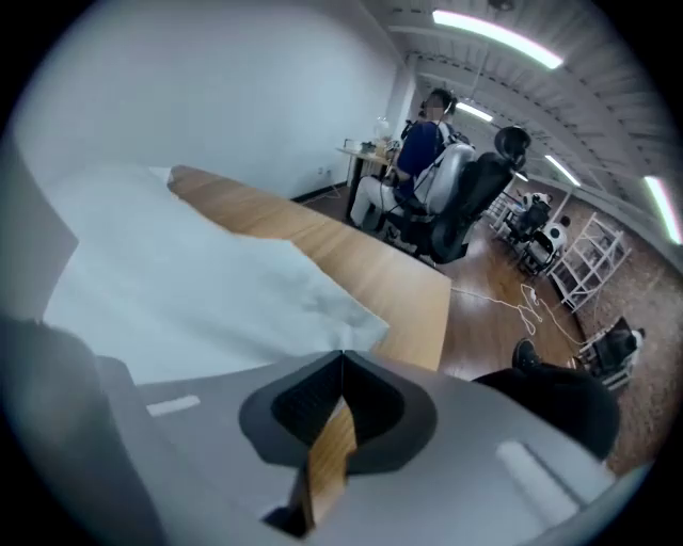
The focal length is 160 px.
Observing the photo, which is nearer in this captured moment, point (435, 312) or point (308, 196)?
point (435, 312)

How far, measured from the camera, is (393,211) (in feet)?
3.460

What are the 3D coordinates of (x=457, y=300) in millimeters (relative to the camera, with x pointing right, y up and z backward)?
(1099, -269, -1326)

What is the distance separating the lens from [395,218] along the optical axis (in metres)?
1.060

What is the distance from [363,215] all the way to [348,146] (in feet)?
2.149

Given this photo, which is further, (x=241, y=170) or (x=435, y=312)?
(x=241, y=170)

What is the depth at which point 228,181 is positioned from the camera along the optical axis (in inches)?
14.20

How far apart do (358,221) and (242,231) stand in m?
1.433

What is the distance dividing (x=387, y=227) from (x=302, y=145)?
4.499 ft

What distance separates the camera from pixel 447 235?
0.797 m

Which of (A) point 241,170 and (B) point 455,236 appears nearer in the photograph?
(B) point 455,236

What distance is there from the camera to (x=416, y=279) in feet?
0.635

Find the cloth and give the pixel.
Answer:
(180, 287)

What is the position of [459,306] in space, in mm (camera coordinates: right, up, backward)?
(1087, -321, -1276)

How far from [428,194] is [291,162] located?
1.516 meters

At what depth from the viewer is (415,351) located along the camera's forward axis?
130 millimetres

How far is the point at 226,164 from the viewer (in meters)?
0.983

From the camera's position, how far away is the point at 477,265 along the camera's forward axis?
70.57 inches
